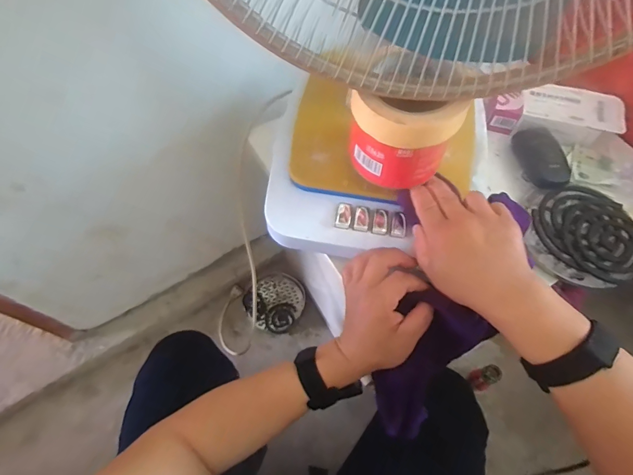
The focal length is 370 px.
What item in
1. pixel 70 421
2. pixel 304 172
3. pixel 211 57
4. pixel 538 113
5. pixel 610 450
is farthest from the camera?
pixel 70 421

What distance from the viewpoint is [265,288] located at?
89.1 centimetres

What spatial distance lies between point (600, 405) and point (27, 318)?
0.859 m

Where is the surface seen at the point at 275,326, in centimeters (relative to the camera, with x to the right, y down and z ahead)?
(-9.5, 20.5, 85.9)

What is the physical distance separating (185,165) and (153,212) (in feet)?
0.348

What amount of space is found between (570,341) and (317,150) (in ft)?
1.018

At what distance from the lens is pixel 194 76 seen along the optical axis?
0.590 m

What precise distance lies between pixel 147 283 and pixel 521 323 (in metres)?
0.712

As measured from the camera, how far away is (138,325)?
82.6 cm

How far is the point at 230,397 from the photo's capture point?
1.266 ft

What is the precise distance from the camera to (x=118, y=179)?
2.022 feet

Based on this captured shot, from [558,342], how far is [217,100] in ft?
1.937

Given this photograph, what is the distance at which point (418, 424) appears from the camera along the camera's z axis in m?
0.452

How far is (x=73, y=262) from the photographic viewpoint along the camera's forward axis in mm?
646

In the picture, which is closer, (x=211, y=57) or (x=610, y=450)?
(x=610, y=450)

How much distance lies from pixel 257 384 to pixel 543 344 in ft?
0.890

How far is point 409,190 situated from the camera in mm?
406

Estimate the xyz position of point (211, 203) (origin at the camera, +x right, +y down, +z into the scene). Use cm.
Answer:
(-21.4, -6.8, 75.8)

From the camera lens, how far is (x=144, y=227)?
0.697 metres

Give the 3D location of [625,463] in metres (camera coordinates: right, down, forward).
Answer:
(0.230, 0.168, 0.277)

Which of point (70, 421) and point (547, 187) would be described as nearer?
point (547, 187)

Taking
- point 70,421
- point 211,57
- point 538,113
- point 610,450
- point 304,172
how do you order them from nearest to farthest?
point 610,450 < point 304,172 < point 538,113 < point 211,57 < point 70,421
